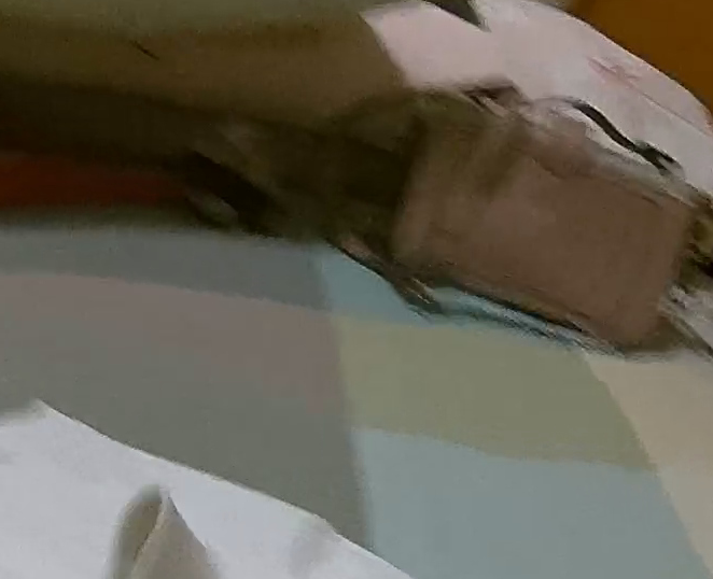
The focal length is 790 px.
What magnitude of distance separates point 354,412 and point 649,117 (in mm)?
525

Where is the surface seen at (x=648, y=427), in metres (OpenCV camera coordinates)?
(0.177, 0.076, 0.458)

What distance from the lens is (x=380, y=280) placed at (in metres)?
0.552

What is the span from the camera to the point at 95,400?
339 mm

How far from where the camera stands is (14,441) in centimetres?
28.6

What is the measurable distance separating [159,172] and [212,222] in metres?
0.089

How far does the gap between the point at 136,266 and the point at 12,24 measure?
256 millimetres

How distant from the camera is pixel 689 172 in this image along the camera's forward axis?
0.742 metres

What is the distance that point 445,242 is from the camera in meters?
0.573

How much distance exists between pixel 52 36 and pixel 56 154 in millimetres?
101

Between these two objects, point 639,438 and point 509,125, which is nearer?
point 639,438

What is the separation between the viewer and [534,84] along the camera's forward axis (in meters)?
0.706

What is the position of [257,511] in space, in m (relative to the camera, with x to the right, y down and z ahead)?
(-0.035, 0.080, 0.280)

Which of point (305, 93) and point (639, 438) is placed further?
point (305, 93)

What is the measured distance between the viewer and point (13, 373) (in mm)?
343

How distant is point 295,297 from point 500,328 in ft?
0.455

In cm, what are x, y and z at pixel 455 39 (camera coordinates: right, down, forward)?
(8.9, -22.5, 69.0)

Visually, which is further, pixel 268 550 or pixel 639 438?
pixel 639 438

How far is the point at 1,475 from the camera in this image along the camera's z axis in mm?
267

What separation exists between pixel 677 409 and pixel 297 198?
13.11 inches

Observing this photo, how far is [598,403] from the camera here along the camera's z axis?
1.534 ft

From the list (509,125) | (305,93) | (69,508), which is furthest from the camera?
(305,93)

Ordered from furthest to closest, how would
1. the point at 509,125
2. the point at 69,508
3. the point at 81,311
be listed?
the point at 509,125
the point at 81,311
the point at 69,508
